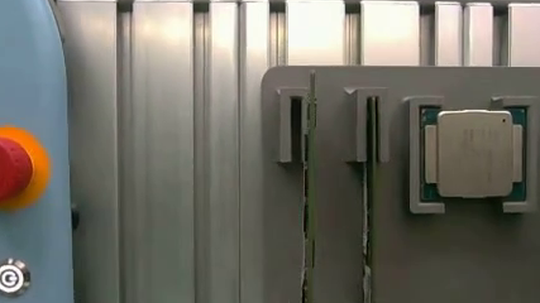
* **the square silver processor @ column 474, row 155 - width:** 4 cm.
